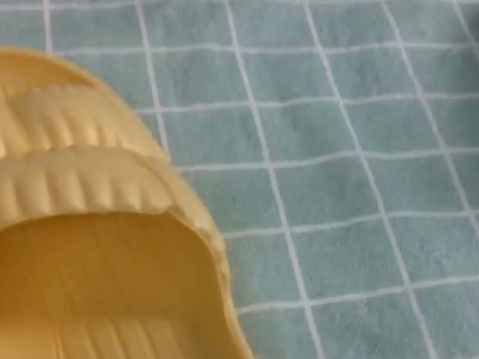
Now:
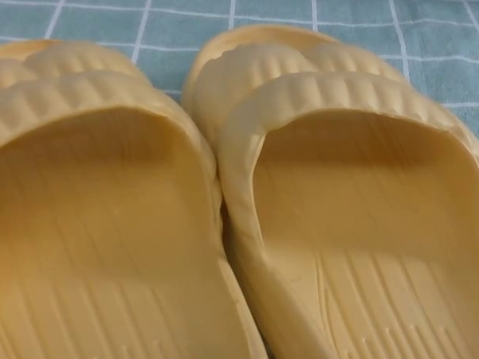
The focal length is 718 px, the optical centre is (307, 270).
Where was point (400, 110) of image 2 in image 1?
[110, 203]
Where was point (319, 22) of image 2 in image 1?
[51, 6]
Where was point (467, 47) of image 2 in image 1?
[214, 30]
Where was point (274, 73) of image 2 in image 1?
out of view
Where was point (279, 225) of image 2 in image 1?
[13, 299]
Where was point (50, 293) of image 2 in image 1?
out of view
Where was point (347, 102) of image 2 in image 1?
[49, 206]
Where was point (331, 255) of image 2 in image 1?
[72, 331]
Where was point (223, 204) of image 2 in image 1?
out of view
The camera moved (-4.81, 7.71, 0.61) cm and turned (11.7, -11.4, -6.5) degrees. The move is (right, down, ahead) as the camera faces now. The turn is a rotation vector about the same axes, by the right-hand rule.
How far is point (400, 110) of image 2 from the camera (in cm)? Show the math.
In image 1: (110, 203)
Lens distortion: small
Without the rotation = (110, 203) rotated by (-11.7, 11.4, 6.5) degrees = (258, 337)
Disparity in y = 337 - 110 = 227 px
Pixels from centre = 337 - 270 = 67 px
Depth = (focal length × move down - pixels from centre × move ahead) / disparity = (718 × 7.71 - 67 × 0.61) / 227 = (5535.78 - 40.87) / 227 = 5494.91 / 227 = 24.2 cm
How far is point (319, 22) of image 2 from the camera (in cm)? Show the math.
In image 1: (51, 6)
Lens distortion: small
Without the rotation = (51, 6) rotated by (-11.7, 11.4, 6.5) degrees = (233, 154)
Disparity in y = 154 - 22 = 132 px
Pixels from centre = 154 - 270 = -116 px
Depth = (focal length × move down - pixels from centre × move ahead) / disparity = (718 × 7.71 - (-116) × 0.61) / 132 = (5535.78 - (-70.76)) / 132 = 5606.54 / 132 = 42.5 cm
